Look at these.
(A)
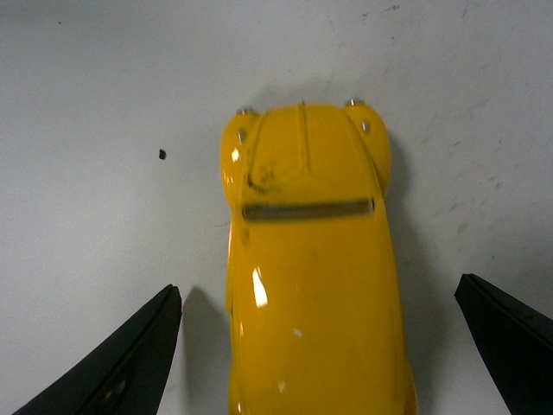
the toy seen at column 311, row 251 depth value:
0.082 m.
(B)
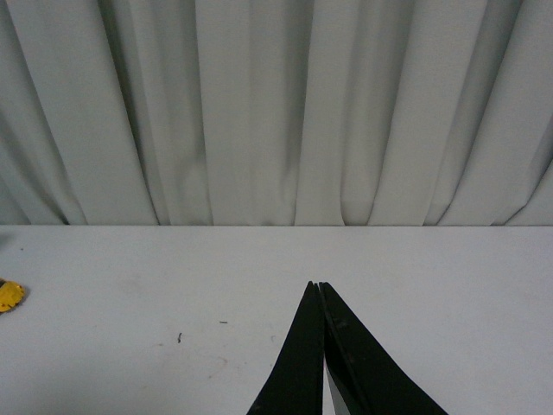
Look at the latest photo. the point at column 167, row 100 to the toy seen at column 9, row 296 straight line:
0.322 m.
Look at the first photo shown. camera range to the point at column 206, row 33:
0.119 m.
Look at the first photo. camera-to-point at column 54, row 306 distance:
0.104 m.
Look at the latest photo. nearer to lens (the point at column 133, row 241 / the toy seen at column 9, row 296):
The toy seen at column 9, row 296.
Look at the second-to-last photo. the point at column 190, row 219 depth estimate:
0.108 m.
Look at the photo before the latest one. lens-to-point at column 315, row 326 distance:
0.077 m.
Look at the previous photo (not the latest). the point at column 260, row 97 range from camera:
0.114 m.
